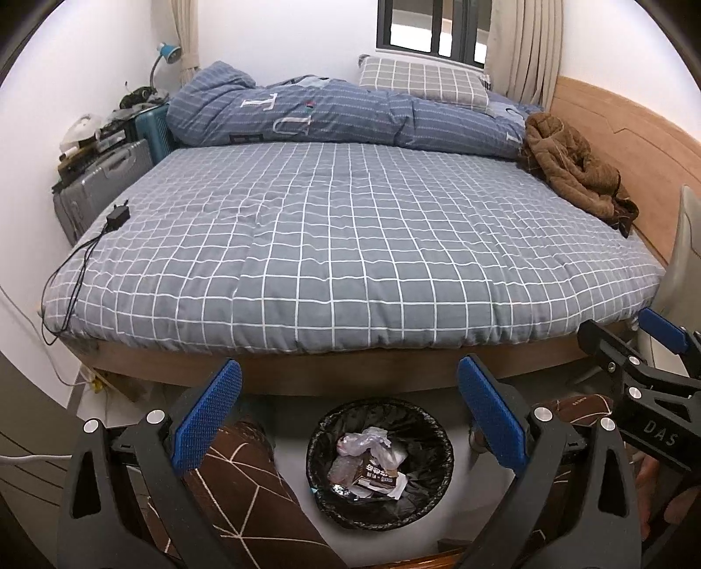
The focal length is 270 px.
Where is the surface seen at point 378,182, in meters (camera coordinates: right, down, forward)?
(0.077, -0.268, 0.650)

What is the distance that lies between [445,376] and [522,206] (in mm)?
521

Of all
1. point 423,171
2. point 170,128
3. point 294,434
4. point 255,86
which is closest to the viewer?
point 294,434

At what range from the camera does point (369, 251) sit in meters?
0.433

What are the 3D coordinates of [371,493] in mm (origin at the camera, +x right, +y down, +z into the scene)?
(57, 492, 505)

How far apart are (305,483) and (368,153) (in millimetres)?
1056

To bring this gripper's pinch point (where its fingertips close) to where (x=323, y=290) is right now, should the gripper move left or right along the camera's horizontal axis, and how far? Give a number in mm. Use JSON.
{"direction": "left", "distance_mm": 32}

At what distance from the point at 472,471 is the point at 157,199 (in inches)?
46.60

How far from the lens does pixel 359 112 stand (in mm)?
848

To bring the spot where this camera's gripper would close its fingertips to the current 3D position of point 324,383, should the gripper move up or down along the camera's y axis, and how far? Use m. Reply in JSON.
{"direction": "down", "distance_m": 0.144}

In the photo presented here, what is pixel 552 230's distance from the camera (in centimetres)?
53.7

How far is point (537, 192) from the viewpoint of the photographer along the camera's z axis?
74.7 cm

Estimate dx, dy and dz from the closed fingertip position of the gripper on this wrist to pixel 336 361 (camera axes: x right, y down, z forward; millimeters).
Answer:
(-18, 84, 292)

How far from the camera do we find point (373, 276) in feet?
1.256

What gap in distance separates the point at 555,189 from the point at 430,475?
105.9 cm

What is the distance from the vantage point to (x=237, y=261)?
1.318ft

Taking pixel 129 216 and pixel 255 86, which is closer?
pixel 129 216

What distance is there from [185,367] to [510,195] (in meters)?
0.943

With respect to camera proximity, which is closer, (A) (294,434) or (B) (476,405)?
(B) (476,405)

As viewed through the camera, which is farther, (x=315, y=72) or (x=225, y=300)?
(x=315, y=72)

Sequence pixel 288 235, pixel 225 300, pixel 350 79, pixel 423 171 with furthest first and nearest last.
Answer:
pixel 350 79 > pixel 423 171 > pixel 288 235 > pixel 225 300

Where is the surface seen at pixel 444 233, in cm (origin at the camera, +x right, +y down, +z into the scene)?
(18.3, -10.2, 48.3)

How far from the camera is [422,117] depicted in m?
0.865

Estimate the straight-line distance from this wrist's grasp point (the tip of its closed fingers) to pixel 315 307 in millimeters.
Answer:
230

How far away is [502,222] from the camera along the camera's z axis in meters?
0.543

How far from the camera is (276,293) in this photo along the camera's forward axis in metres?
0.360

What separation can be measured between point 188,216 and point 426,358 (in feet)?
1.821
